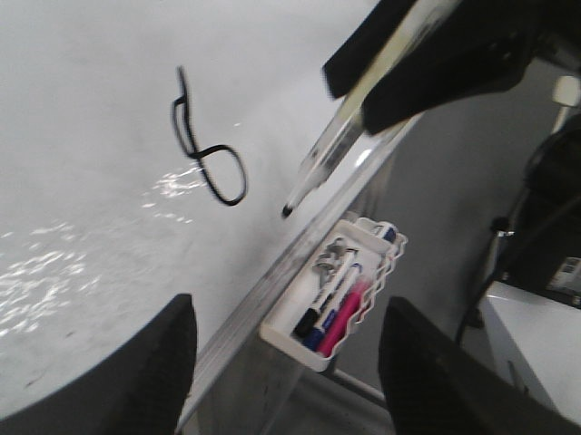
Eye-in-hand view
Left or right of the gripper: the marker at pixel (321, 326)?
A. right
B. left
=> A. right
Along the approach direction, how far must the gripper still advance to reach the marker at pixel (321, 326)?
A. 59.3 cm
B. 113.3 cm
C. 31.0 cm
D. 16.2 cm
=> C. 31.0 cm
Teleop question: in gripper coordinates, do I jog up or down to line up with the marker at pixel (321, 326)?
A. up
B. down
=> B. down
